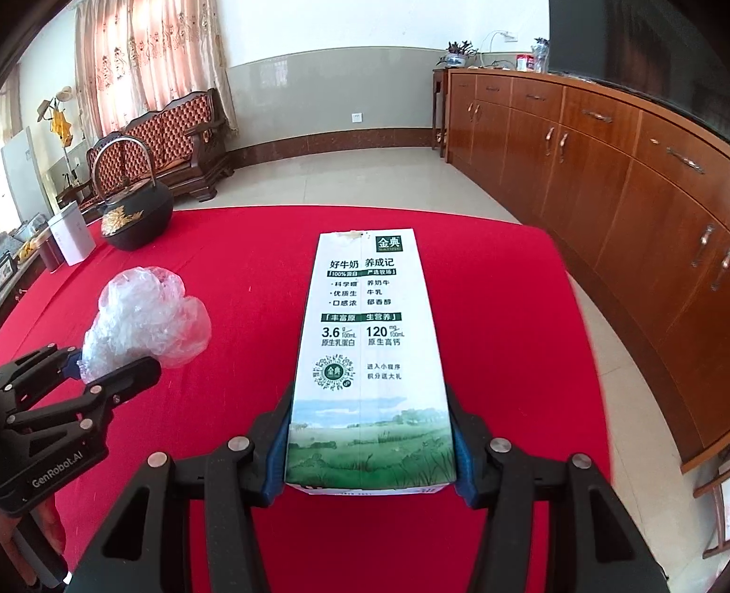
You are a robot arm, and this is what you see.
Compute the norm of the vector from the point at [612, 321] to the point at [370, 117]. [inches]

90.5

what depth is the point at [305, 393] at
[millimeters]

87

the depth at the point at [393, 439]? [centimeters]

7.7

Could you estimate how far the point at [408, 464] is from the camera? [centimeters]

7.2

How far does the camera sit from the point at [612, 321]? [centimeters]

73.1

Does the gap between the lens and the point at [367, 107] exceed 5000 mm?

no

